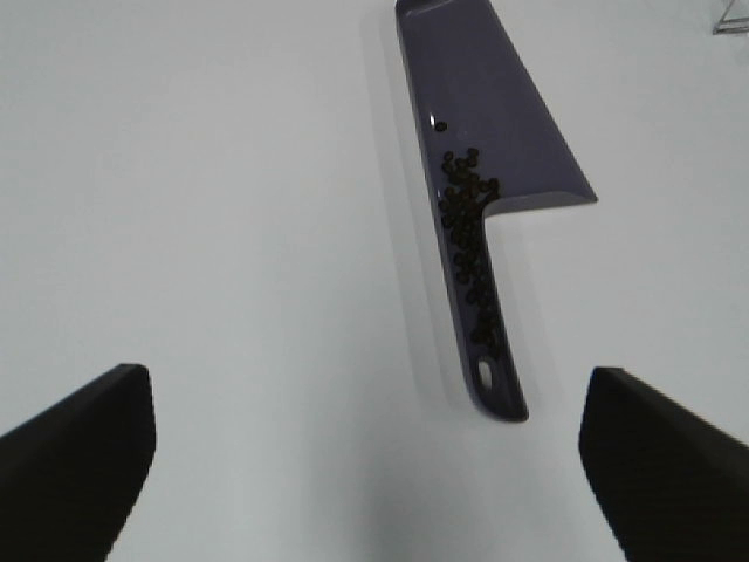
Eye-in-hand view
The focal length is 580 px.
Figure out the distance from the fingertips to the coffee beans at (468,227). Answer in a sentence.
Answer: Right now, the coffee beans at (468,227) is 28.4 cm from the gripper tips.
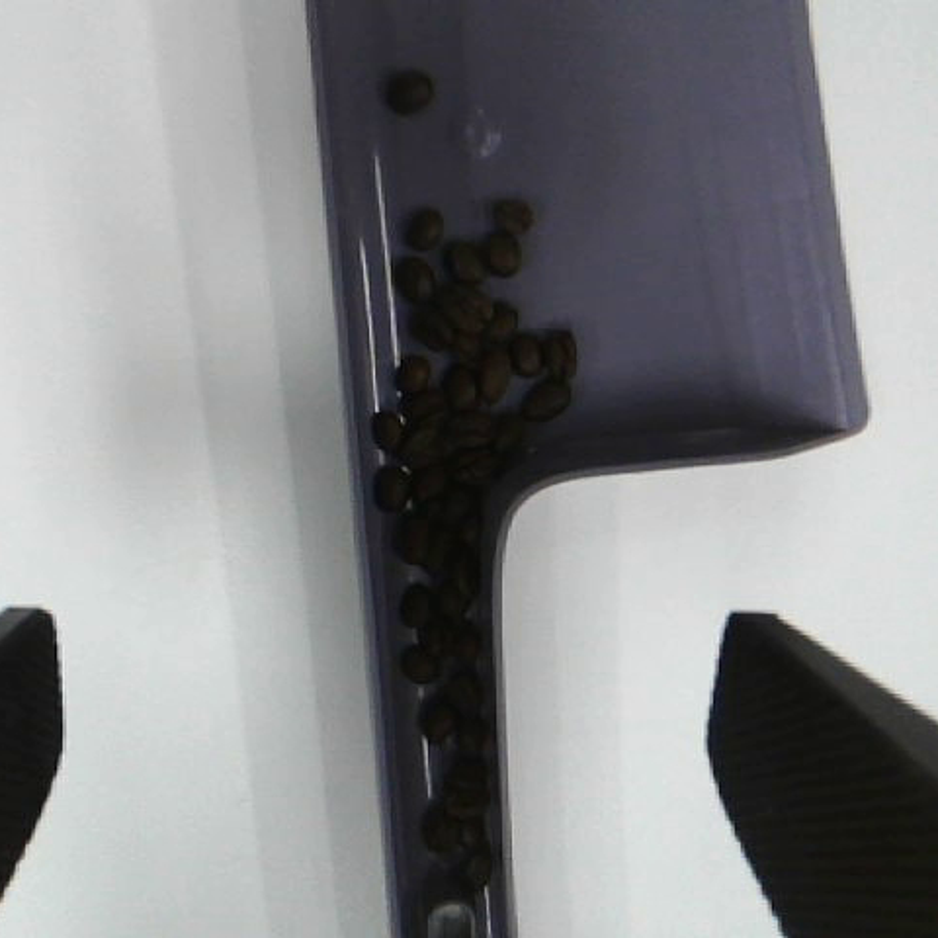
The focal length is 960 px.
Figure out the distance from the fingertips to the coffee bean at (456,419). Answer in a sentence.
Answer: Right now, the coffee bean at (456,419) is 12.7 cm from the gripper tips.
